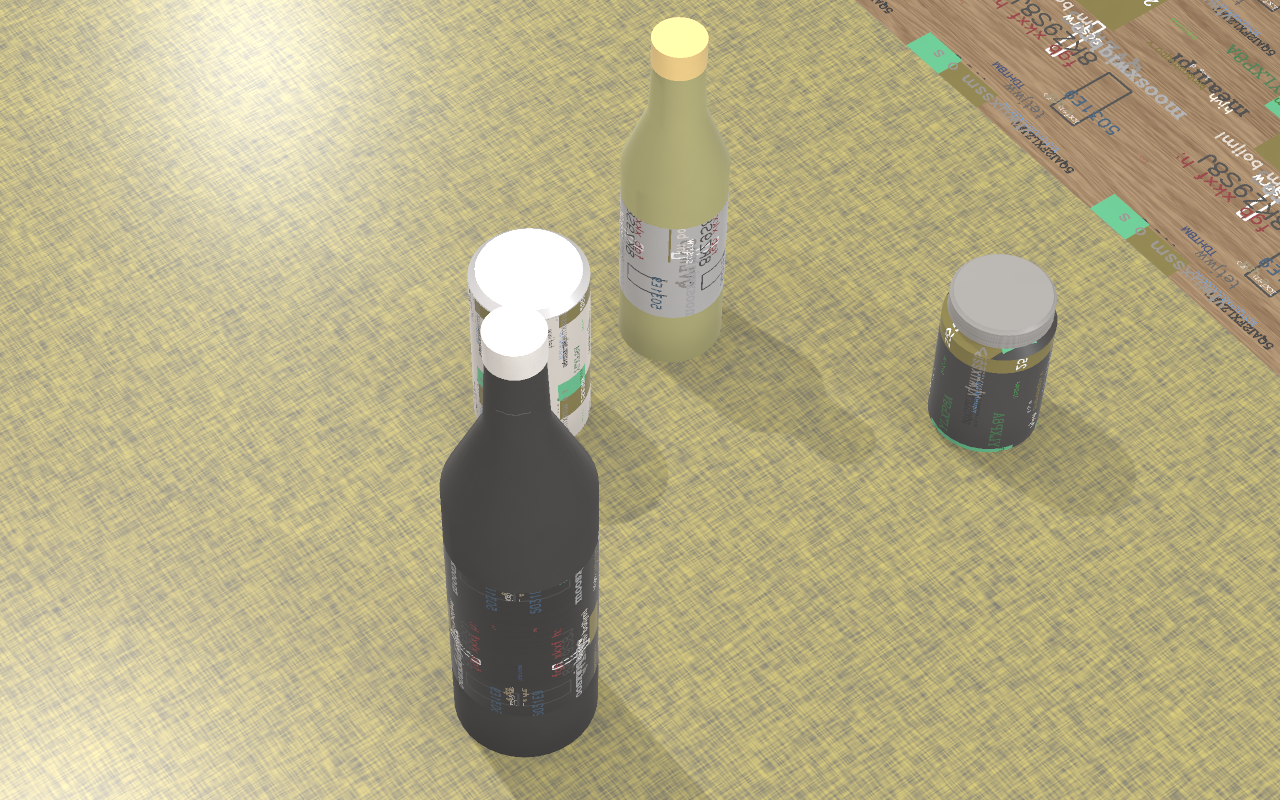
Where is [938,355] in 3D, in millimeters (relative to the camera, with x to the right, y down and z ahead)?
(165, -25, 1568)

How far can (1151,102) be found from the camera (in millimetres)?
3086

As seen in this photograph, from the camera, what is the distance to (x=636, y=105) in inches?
69.56

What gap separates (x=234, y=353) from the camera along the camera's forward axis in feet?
5.38

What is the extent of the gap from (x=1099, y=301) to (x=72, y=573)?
0.61 meters

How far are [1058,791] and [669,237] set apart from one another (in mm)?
364

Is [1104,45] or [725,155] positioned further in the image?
[1104,45]

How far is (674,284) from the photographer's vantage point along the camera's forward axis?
62.42 inches

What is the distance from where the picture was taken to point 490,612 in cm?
137.4

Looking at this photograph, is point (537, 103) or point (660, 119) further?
point (537, 103)

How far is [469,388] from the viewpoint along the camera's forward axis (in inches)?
64.00

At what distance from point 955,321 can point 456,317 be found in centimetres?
30.4

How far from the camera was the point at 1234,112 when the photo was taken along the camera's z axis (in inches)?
121.19

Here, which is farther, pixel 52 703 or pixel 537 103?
pixel 537 103

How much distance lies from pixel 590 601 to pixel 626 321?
0.902 feet

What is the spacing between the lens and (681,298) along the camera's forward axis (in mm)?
1596

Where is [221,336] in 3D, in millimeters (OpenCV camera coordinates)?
(-243, -37, 1647)

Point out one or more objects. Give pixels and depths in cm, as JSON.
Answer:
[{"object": "bottle", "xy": [521, 554], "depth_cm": 133.2}]
